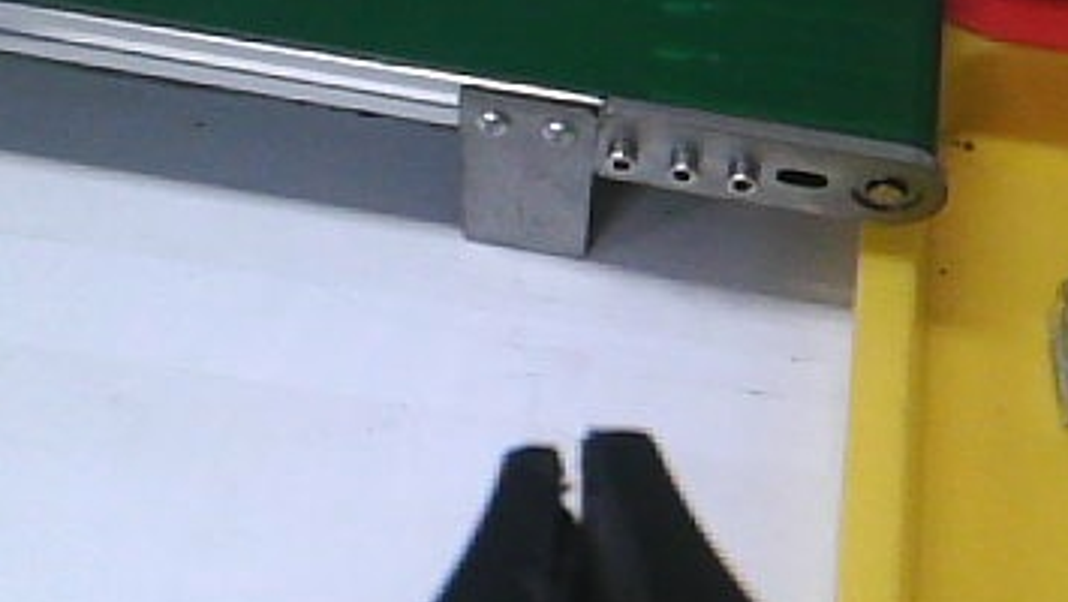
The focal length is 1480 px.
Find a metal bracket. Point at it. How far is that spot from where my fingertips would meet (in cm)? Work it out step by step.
Where the fingertips would meet: at (602, 558), depth ≈ 11.7 cm
Metal bracket: at (524, 139), depth ≈ 35.3 cm
Forward = object depth − fingertip depth = 35.3 − 11.7 = 23.6 cm
Right of the fingertips ≈ -1.2 cm
Down from the fingertips ≈ -3.5 cm
Straight-line distance = √(forward² + right² + down²) = √(23.6² + (-1.2)² + (-3.5)²) = 23.9 cm
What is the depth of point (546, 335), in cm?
38.6
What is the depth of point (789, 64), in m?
0.348
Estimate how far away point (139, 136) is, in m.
0.415
